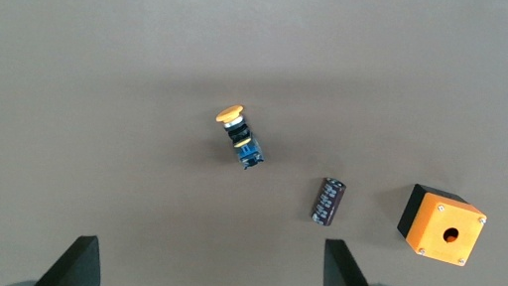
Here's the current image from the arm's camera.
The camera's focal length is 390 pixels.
**Imagine showing someone this image flipped left-to-right; which object would they see farther right, the orange cube @ x=441, y=226 or the small dark cylinder @ x=327, y=201?
[A] the small dark cylinder [B] the orange cube**
[A] the small dark cylinder

**In a mirrored copy of this image, which would be further left, the small dark cylinder @ x=327, y=201 or the orange cube @ x=441, y=226?
[A] the orange cube [B] the small dark cylinder**
[A] the orange cube

